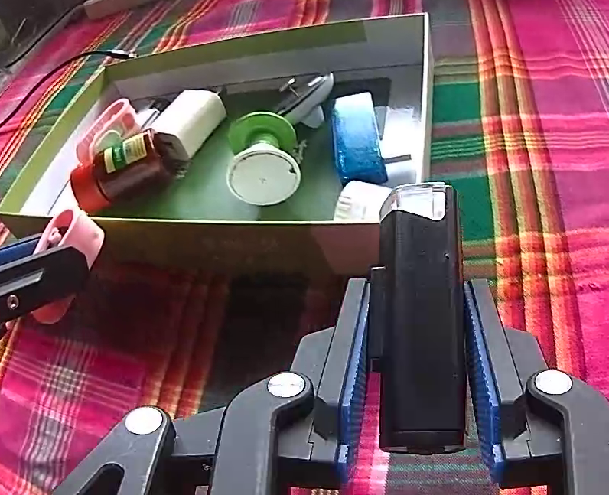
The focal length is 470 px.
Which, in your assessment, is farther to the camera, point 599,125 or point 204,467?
point 599,125

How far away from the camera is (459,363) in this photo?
0.096 metres

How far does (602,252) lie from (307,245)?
4.63 inches

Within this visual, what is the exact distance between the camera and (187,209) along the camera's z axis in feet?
0.799

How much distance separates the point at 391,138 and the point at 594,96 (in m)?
0.117

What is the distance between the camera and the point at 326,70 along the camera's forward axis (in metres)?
0.272

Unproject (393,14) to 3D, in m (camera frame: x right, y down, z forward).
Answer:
(0.061, -0.173, 0.314)

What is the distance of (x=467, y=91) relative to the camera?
0.787 feet

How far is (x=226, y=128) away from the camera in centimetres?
27.4

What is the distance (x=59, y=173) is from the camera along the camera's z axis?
286 millimetres

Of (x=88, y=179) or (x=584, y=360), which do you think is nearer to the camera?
(x=584, y=360)

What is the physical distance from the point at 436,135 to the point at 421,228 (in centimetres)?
13.2

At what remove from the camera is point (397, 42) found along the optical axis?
247mm

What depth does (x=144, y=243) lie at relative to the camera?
20.8 cm

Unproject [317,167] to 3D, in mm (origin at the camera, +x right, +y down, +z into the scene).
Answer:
(6, -40, 233)

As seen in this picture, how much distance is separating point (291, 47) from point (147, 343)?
7.32 inches

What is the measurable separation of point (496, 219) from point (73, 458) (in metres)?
0.216

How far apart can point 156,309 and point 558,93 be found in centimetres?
23.6

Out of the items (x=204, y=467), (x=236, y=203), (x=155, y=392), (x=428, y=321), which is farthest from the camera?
(x=236, y=203)

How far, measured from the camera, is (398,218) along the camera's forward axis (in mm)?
115

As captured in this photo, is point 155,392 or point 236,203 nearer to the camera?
point 155,392

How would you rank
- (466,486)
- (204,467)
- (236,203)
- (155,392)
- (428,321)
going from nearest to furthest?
1. (204,467)
2. (428,321)
3. (466,486)
4. (155,392)
5. (236,203)

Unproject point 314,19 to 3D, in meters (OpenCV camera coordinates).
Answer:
(0.002, -0.178, 0.341)
